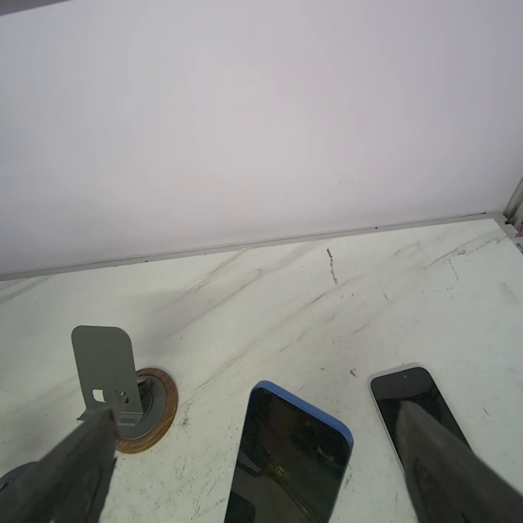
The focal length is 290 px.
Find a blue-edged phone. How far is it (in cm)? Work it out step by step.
Pixel: (292, 453)
Endpoints: (238, 450), (345, 472)
Apparent size = sqrt((345 - 238)^2 + (472 - 450)^2) = 109 px
True size ≈ 7.7 cm
Distance from the camera = focal length * true size / apparent size = 290 * 7.7 / 109 = 20.5 cm
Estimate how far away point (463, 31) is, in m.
0.342
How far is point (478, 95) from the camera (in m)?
0.389
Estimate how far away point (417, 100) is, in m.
0.393
